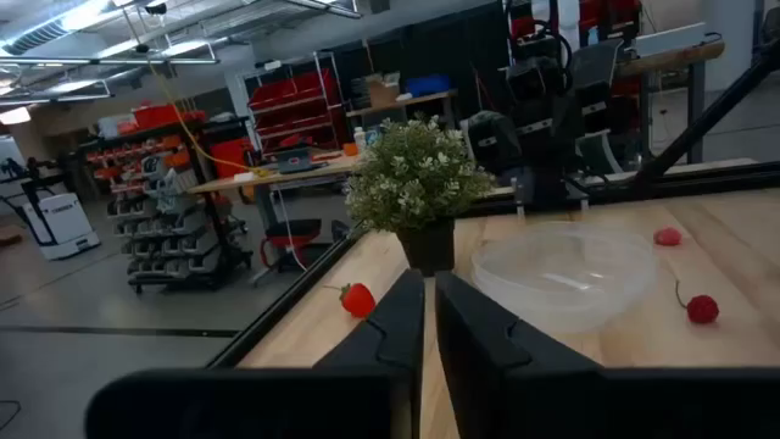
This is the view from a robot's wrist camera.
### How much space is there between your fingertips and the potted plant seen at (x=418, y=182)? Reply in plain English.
Close to 396 millimeters.

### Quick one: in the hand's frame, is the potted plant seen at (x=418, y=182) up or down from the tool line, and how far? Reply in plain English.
It's 67 millimeters down in the gripper's frame.

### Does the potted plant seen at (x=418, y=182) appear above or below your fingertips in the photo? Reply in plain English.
In the photo, the potted plant seen at (x=418, y=182) is above the fingertips.

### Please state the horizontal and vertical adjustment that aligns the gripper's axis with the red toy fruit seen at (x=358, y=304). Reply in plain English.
It's 54 millimeters left and 211 millimeters down.

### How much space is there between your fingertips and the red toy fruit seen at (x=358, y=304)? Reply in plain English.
Close to 402 millimeters.

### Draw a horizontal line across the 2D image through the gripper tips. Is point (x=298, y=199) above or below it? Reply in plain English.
In the 2D image, point (x=298, y=199) is above the gripper tips.

